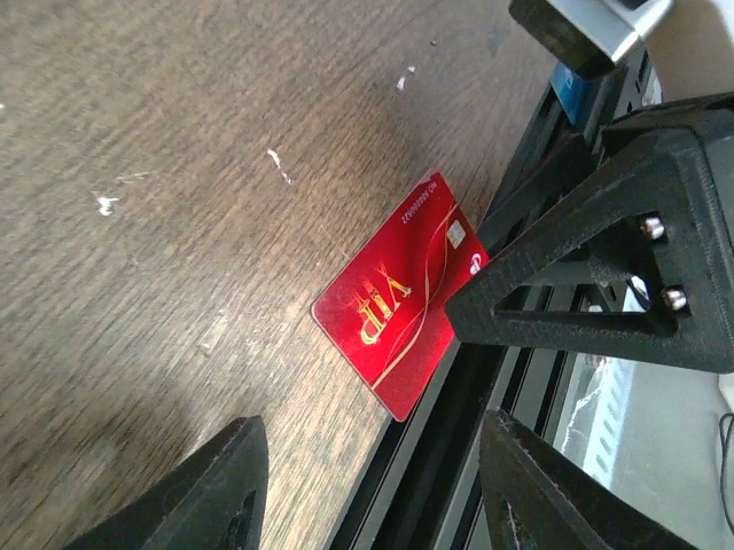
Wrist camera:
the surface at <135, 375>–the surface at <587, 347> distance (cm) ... 12.3
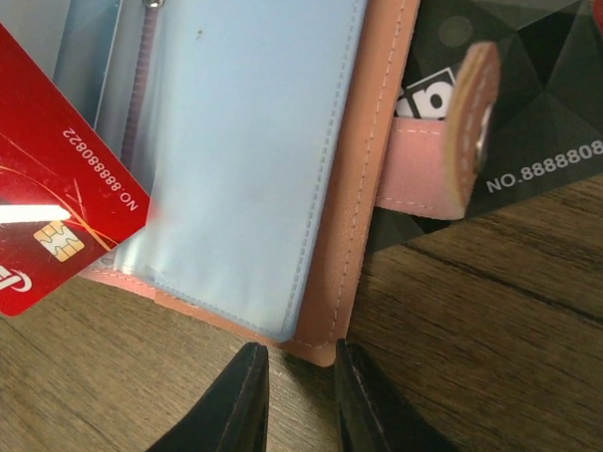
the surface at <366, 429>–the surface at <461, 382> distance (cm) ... 3.6
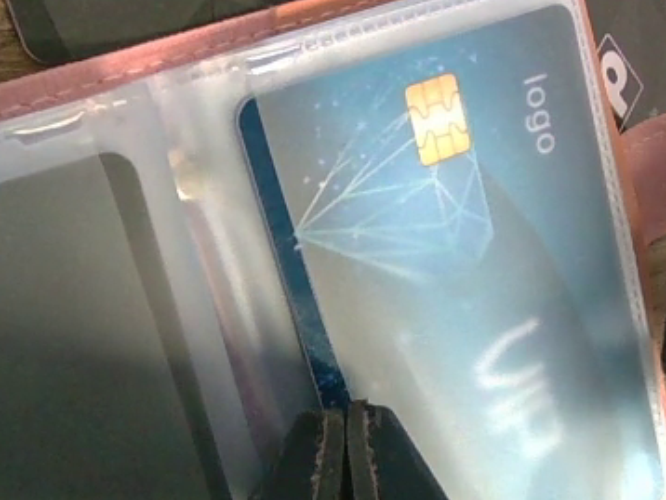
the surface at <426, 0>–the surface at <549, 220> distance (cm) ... 3.7
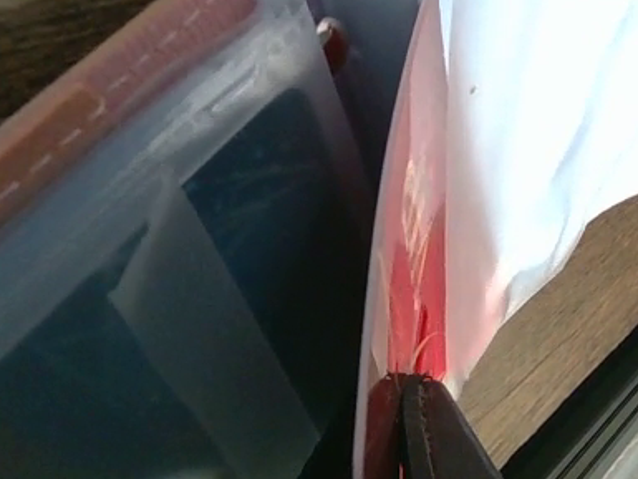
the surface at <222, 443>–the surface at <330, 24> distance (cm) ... 5.4
